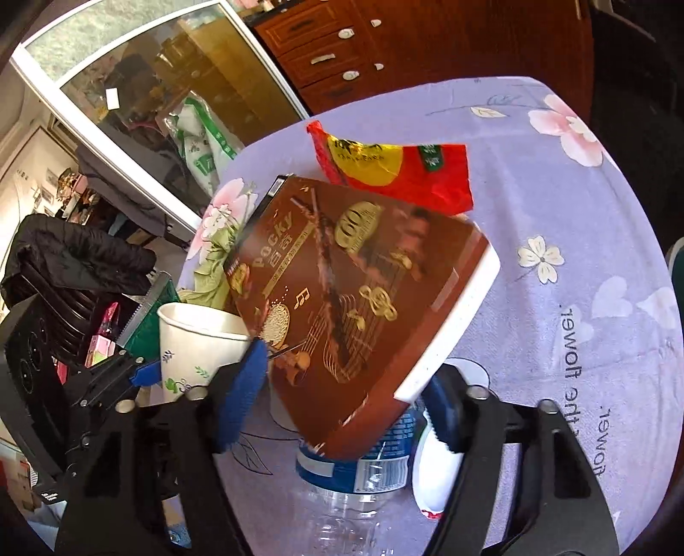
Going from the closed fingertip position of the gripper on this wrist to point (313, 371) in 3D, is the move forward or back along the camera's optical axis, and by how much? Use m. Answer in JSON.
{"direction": "back", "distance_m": 0.024}

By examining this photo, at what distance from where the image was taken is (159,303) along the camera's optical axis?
0.196 meters

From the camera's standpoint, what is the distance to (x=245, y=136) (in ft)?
3.275

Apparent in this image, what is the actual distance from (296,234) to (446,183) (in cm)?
10.6

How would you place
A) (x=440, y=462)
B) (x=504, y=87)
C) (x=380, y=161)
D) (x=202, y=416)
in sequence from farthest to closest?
(x=504, y=87)
(x=380, y=161)
(x=440, y=462)
(x=202, y=416)

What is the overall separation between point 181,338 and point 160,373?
0.068m

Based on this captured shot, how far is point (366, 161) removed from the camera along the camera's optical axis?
17.5cm

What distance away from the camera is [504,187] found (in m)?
0.193

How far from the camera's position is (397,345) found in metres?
0.085

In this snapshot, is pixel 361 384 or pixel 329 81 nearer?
pixel 361 384

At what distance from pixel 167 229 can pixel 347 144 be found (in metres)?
1.487

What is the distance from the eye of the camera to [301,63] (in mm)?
968

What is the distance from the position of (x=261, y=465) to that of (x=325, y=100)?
147.0 centimetres

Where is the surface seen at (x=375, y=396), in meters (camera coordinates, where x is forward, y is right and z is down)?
(0.083, 0.013, 0.042)

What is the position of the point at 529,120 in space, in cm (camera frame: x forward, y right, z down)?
(21.0, 22.9, -18.5)

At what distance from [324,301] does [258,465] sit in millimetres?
169

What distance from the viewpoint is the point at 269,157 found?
0.396 meters

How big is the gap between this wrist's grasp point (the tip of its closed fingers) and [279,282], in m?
0.051

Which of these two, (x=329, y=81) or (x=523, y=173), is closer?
(x=523, y=173)

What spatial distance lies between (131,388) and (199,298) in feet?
0.410

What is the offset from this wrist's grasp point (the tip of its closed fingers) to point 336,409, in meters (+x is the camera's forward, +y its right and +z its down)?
(-0.041, -0.002, 0.014)

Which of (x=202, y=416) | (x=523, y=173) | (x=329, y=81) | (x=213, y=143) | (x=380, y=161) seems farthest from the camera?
(x=329, y=81)

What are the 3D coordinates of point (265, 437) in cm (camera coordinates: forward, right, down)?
(18.2, -6.1, 13.5)

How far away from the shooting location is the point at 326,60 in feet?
3.119

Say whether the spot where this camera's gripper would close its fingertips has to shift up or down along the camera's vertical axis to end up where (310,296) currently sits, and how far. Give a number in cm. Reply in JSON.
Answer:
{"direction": "up", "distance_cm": 2.6}

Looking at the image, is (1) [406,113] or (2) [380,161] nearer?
(2) [380,161]

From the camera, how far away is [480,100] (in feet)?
0.847
